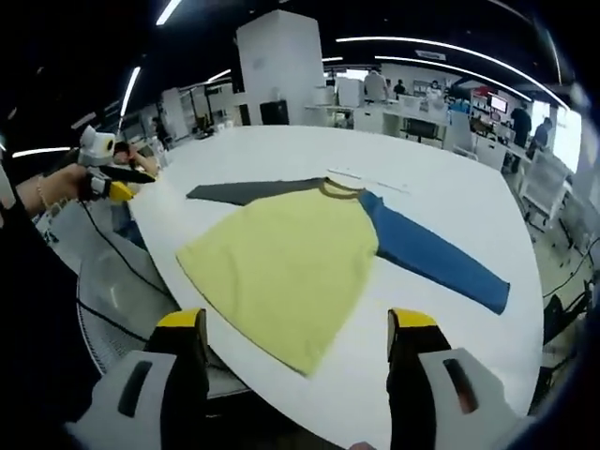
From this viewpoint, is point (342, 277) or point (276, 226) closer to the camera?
point (342, 277)

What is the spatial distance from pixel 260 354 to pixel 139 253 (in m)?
0.404

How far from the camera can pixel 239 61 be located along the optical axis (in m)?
2.598

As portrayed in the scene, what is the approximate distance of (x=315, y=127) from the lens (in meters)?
1.189

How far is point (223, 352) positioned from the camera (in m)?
0.229

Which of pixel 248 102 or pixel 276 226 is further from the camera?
pixel 248 102

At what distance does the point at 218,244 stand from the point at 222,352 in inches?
9.44

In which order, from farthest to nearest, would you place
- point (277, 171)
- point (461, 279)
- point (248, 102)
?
point (248, 102) > point (277, 171) > point (461, 279)

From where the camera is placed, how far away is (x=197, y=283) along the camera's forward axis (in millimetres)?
334

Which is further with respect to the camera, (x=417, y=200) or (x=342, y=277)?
(x=417, y=200)

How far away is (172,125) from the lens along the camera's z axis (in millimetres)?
4280

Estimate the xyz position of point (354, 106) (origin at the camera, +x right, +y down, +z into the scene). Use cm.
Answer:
(75.0, -153.8, 216.2)

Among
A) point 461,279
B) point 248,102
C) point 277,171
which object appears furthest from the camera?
point 248,102

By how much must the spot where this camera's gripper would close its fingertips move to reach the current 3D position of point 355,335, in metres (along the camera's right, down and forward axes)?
(0.070, 0.097, 0.108)

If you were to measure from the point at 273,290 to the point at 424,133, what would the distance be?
3.338m

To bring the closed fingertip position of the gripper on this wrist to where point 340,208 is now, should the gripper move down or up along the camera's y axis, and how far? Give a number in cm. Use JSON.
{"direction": "up", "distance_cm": 9.5}

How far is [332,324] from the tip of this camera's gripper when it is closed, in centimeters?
15.6

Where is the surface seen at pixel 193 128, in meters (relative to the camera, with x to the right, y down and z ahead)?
(-3.030, -2.828, 4.766)

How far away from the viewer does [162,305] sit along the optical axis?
298mm

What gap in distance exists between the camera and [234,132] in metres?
1.475

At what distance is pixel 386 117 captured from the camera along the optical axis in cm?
204.4

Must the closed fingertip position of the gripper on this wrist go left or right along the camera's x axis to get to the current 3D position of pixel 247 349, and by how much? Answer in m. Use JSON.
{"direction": "left", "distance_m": 0.080}

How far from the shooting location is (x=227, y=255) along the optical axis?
38.4 centimetres

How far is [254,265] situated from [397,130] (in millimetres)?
3053

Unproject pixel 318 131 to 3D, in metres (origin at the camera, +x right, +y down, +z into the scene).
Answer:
(0.130, -0.566, 1.105)

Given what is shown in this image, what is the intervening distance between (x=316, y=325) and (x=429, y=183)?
0.558 m

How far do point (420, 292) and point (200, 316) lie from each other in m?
0.314
